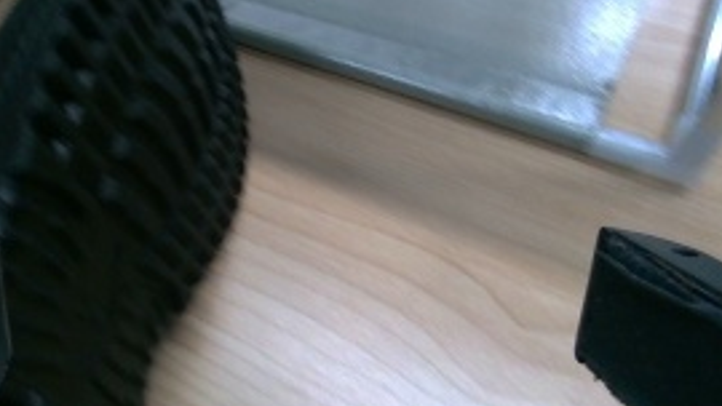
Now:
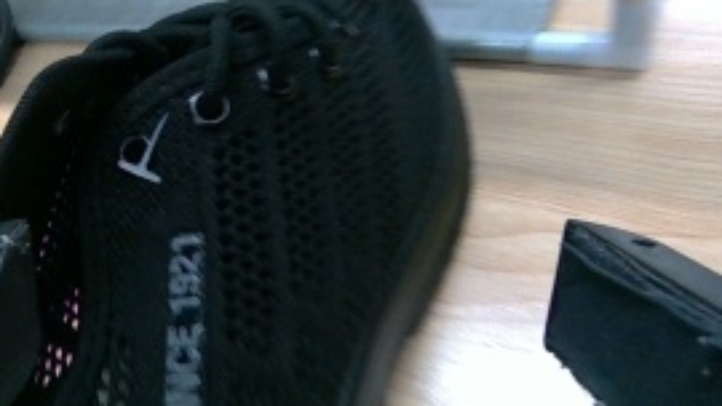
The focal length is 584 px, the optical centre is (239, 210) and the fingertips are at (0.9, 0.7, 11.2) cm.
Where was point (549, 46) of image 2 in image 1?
[608, 143]
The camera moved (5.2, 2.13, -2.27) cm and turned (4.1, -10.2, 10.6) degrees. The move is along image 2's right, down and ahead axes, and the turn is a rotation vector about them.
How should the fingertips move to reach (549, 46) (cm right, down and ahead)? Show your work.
Same point in image 1: (608, 143)
Lens distortion: small
Without the rotation = (608, 143) rotated by (-4.1, 10.2, -10.6) degrees = (750, 93)
Parallax in x = 750 - 549 = 201 px
Pixels from centre = 750 - 239 = 511 px
Depth = (focal length * move right - pixels from centre * move ahead) / parallax = (584 * 5.2 - 511 * (-2.27)) / 201 = (3036.8 - (-1159.97)) / 201 = 4196.77 / 201 = 20.9 cm
Right of the camera = (x - centre x) * depth / focal length = (549 - 239) * 20.9 / 584 = 11.1 cm
Down from the camera = (y - centre y) * depth / focal length = (46 - 210) * 20.9 / 584 = -5.9 cm
Offset = (right, down, depth) - fingertips = (11.1, -5.9, 20.9) - (0.9, 0.7, 11.2) = (10.2, -6.6, 9.7) cm
Between the fingers? no
